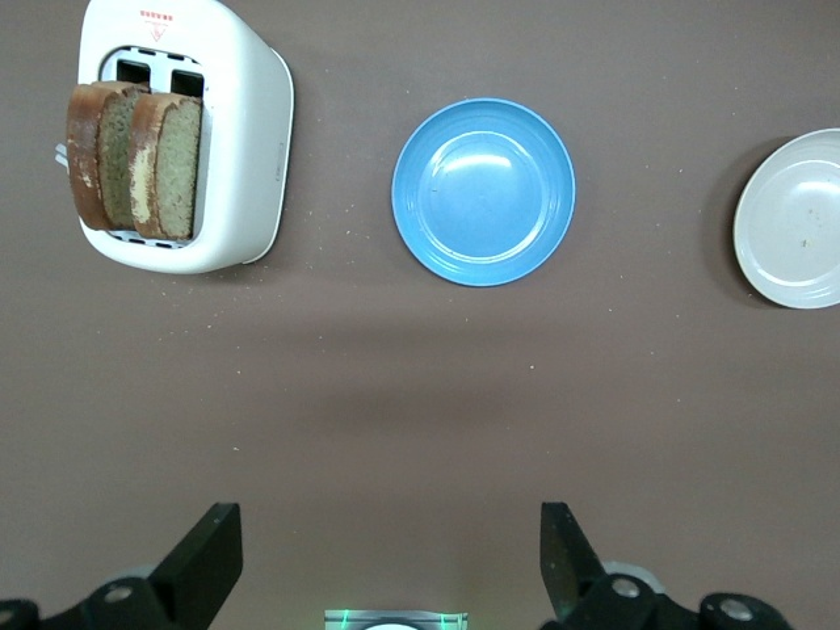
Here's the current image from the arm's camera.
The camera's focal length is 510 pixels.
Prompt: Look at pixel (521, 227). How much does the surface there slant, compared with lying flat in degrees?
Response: 4°

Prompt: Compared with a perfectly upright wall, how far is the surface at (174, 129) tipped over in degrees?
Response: 0°

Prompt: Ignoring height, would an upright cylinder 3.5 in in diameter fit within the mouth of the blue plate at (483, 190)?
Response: yes

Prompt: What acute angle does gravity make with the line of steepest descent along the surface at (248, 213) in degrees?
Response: 2°

